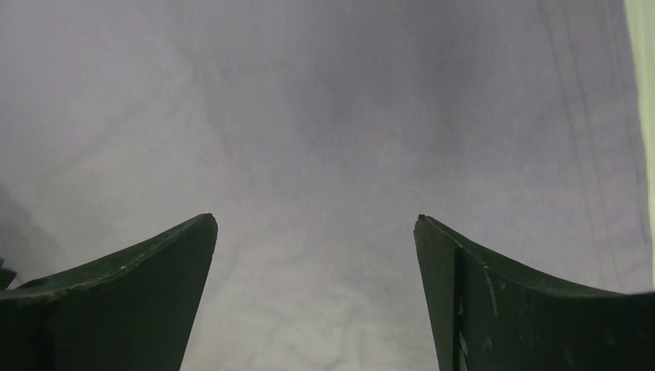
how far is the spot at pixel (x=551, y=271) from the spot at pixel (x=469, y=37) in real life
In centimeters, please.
13.9 cm

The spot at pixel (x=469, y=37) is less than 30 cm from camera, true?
yep

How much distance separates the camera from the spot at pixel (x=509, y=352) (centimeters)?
7.0 cm

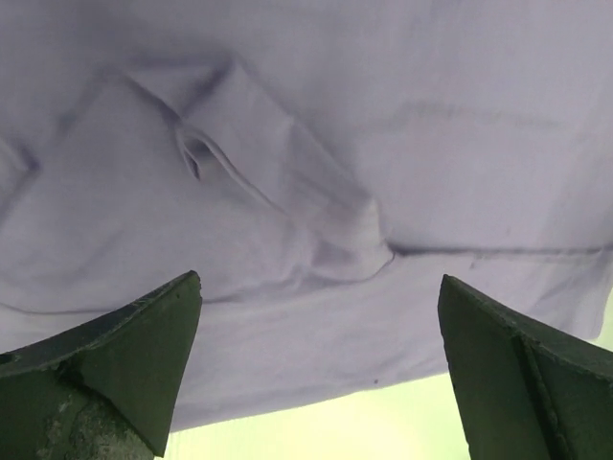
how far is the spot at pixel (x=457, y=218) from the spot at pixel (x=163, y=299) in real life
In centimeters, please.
26.3 cm

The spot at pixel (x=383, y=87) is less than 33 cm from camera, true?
yep

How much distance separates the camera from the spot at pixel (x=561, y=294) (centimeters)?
46.0 cm

